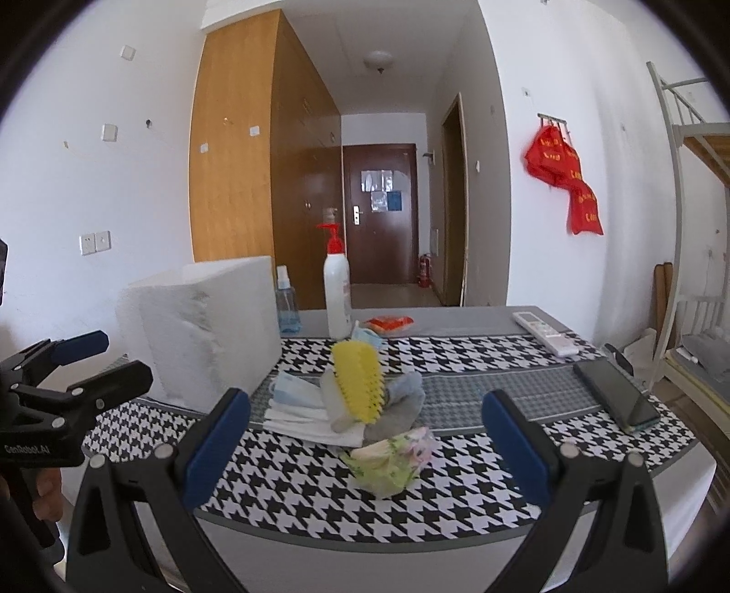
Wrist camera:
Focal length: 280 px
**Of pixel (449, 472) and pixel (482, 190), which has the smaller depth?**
Pixel (449, 472).

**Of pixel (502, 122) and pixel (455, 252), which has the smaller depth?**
Pixel (502, 122).

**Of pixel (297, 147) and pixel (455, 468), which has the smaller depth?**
Pixel (455, 468).

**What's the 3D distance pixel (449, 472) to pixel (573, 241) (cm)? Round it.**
156 centimeters.

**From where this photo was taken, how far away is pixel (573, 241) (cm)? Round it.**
120 centimeters.

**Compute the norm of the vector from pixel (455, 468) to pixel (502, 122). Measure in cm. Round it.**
157 centimeters.

